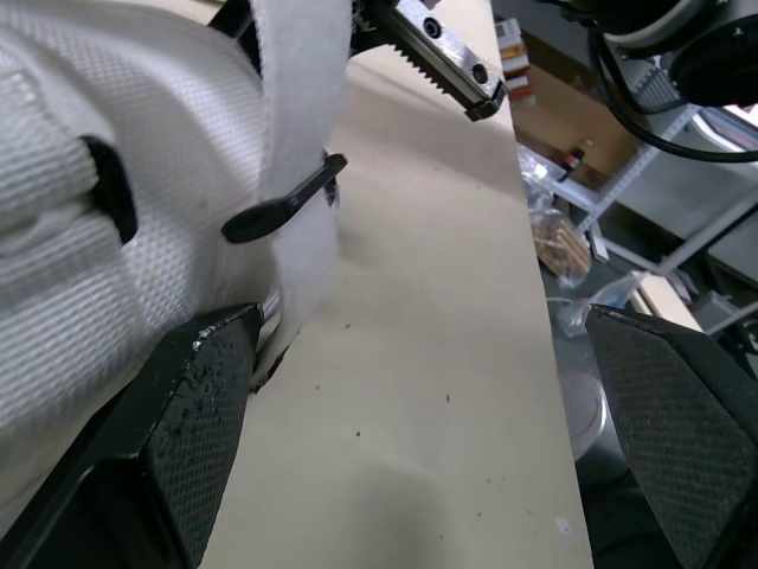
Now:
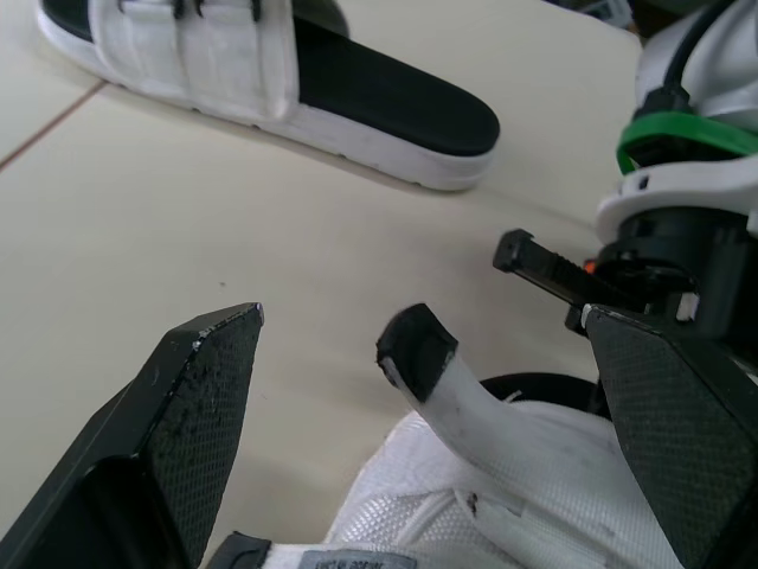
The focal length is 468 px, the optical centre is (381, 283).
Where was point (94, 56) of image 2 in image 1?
out of view
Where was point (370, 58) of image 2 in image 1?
out of view
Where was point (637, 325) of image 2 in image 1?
on the gripper
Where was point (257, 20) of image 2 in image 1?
out of view
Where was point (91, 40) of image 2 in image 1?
out of view
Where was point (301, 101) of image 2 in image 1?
out of view
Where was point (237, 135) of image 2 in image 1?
out of view
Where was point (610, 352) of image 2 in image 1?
on the gripper
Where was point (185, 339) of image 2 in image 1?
on the gripper
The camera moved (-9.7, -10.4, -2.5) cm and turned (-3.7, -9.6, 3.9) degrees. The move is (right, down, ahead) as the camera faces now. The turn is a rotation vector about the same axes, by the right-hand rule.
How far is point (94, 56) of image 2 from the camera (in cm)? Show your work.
In image 1: out of view, so can't triangulate
Depth by eye ≈ 23.4 cm
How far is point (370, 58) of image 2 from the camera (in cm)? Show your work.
In image 1: out of view, so can't triangulate
Depth by eye ≈ 27.7 cm
